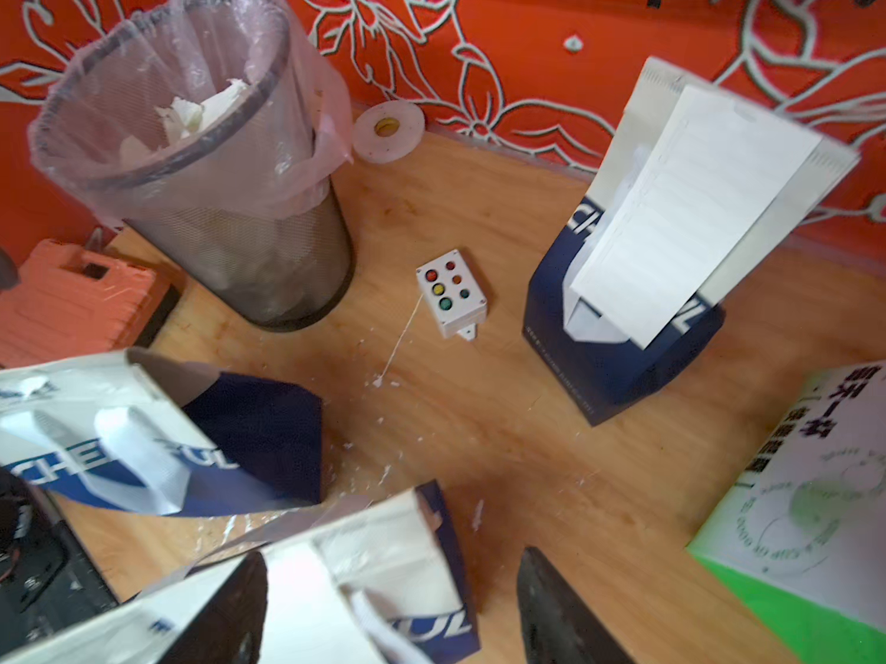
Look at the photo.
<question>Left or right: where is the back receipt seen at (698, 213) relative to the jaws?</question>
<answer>Right.</answer>
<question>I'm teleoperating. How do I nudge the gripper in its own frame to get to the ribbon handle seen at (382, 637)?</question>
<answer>0.7 centimeters left, then 12.7 centimeters down, then 5.6 centimeters forward.</answer>
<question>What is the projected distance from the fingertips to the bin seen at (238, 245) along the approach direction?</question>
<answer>31.5 centimeters.</answer>
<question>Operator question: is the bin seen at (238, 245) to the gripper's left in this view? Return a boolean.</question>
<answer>True</answer>
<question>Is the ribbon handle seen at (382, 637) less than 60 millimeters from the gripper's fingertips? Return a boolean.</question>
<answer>False</answer>
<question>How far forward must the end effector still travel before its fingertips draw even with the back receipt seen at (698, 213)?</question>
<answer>18.8 centimeters.</answer>
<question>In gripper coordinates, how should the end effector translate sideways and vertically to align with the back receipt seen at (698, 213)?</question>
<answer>18.3 centimeters right, then 4.7 centimeters up.</answer>
